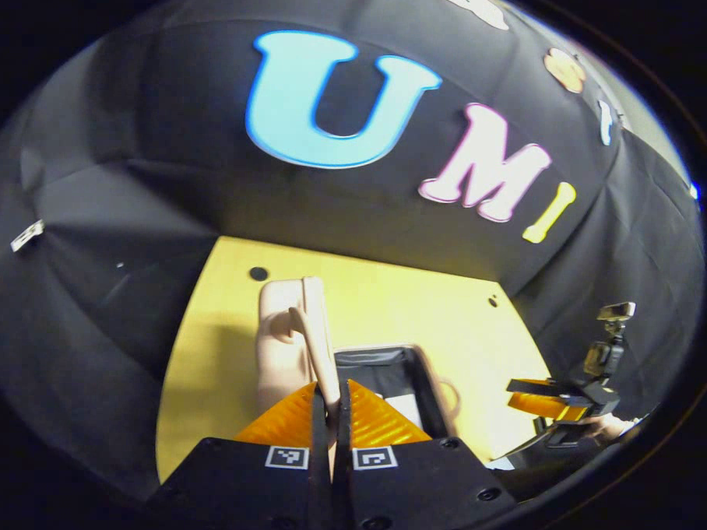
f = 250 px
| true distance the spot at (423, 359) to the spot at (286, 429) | 44 cm. |
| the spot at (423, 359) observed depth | 46 cm. |
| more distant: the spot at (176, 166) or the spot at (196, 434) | The spot at (176, 166). |
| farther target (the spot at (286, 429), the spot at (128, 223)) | The spot at (128, 223). |
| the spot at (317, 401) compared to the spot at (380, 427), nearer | The spot at (380, 427). |
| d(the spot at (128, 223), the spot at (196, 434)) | 53 cm. |
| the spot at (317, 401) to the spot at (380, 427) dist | 4 cm. |
